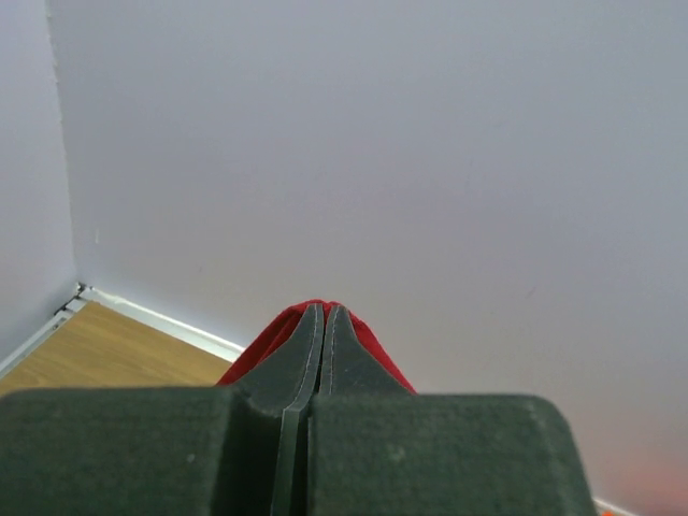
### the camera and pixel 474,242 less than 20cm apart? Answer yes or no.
No

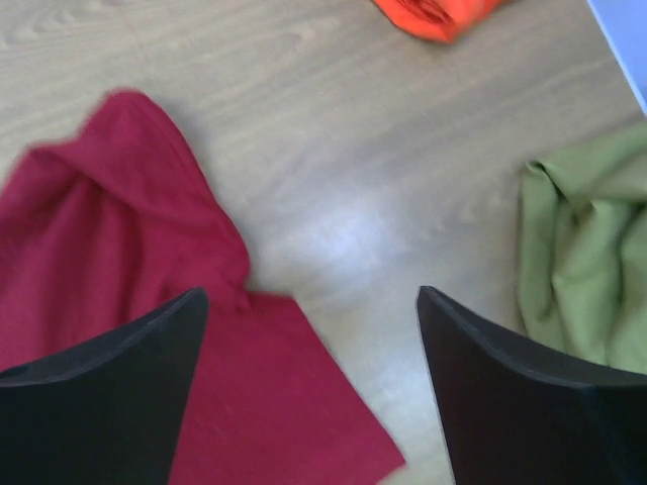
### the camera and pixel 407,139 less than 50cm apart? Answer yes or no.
Yes

